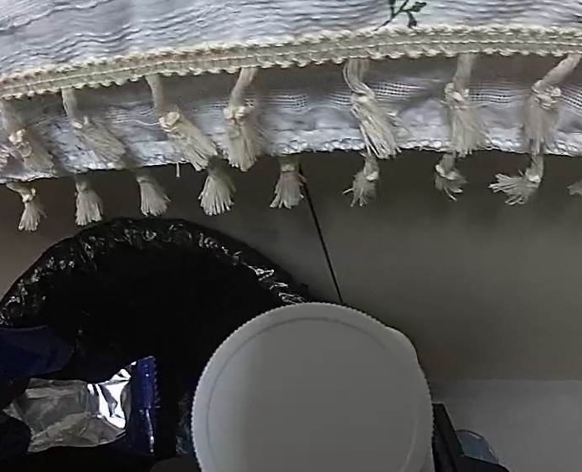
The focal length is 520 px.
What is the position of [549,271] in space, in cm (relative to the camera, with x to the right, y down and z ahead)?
(18.8, 2.3, 34.2)

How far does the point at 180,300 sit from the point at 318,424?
314 mm

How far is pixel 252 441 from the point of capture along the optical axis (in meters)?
0.070

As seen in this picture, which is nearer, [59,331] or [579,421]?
[59,331]

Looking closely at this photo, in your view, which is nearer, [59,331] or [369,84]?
[369,84]

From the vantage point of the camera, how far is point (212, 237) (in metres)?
0.305

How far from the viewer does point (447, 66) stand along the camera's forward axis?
0.135m

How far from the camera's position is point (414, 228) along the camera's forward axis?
0.301 meters

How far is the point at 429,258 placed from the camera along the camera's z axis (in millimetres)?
339

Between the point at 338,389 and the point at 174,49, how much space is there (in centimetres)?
10.8

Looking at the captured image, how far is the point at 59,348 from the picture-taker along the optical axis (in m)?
0.168

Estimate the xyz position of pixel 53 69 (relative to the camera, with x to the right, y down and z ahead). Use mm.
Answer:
(-75, -54, 145)

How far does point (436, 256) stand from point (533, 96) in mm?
207

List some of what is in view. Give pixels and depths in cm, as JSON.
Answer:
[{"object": "white-capped container", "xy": [310, 418], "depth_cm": 7.1}]

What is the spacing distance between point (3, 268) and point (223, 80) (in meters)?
0.396

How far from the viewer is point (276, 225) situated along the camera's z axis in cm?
31.5

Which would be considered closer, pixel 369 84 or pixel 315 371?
pixel 315 371

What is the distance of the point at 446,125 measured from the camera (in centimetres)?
15.7
